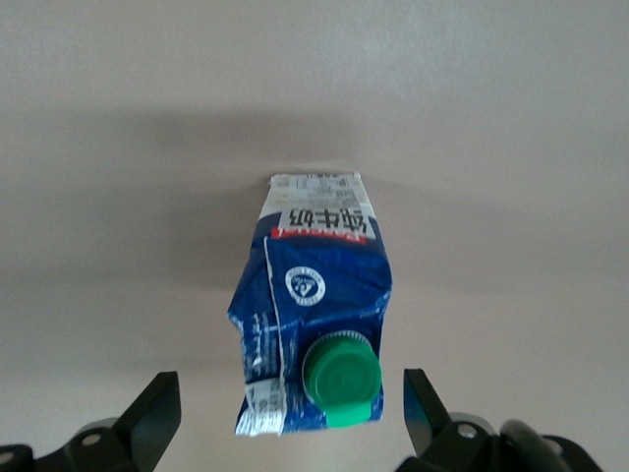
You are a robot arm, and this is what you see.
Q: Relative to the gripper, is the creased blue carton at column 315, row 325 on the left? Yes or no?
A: no
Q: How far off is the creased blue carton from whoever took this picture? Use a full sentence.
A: The creased blue carton is at a depth of 144 mm.
